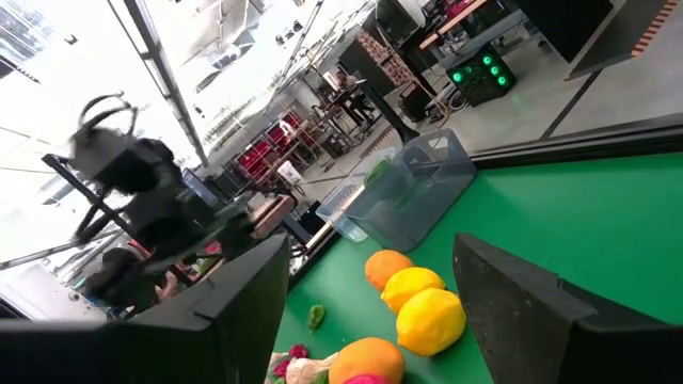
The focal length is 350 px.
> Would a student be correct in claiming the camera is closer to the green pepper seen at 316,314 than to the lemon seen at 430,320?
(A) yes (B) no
(B)
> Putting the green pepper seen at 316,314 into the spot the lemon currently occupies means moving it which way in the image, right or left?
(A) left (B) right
(B)
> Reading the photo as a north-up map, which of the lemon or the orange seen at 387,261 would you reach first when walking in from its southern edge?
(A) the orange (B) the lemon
(B)
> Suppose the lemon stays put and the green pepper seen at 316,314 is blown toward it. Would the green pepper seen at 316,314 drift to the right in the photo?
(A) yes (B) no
(A)
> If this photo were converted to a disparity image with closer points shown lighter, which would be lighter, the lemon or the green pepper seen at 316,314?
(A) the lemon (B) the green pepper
(A)
